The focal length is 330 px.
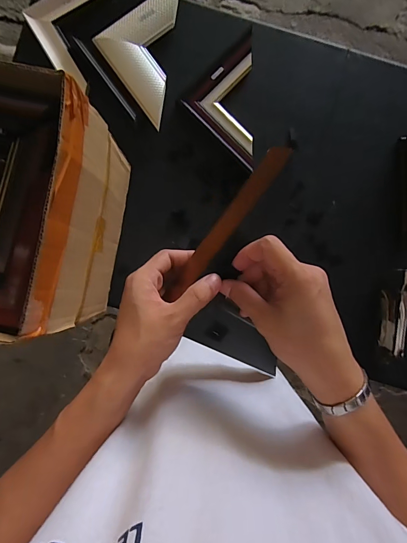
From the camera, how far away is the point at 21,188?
1.300 feet

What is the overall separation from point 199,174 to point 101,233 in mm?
230

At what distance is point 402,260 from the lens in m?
0.627

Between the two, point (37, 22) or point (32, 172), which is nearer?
point (32, 172)

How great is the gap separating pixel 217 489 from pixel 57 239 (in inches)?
11.31

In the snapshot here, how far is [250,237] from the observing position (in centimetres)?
31.1

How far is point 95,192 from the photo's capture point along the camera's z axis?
43.7 centimetres

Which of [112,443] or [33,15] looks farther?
[33,15]

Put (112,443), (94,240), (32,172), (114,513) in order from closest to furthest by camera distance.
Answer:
(114,513)
(112,443)
(32,172)
(94,240)

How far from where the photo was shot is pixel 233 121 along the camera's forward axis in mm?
616

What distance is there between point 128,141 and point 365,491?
611 mm

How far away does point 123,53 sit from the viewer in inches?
23.66

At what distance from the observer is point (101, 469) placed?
0.264 metres

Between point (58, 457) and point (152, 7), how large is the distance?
703 millimetres

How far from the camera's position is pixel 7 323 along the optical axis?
1.165 feet

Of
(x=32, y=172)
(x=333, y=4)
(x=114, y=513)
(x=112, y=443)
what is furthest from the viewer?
(x=333, y=4)

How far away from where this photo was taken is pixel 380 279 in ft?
2.067

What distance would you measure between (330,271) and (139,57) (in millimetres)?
530

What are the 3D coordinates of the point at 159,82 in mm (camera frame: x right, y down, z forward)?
(-80, -342, 603)

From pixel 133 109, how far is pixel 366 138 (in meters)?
0.441

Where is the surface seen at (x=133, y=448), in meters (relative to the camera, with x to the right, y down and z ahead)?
(-0.060, 0.153, 0.288)

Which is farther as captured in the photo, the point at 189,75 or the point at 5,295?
the point at 189,75

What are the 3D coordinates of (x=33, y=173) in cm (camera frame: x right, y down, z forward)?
(-20.3, -11.6, 39.8)
